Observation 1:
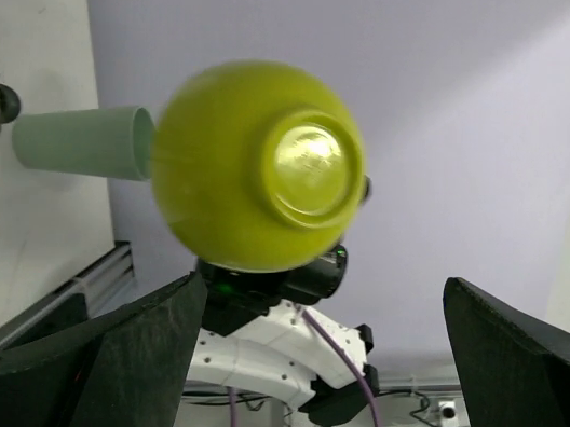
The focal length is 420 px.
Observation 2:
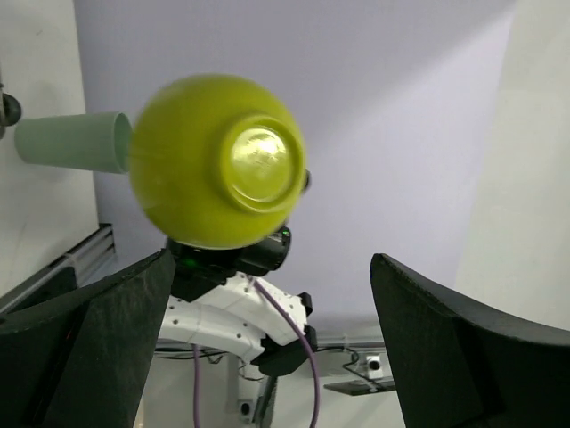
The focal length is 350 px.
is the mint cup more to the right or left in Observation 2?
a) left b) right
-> a)
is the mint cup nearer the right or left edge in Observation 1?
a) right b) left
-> b)
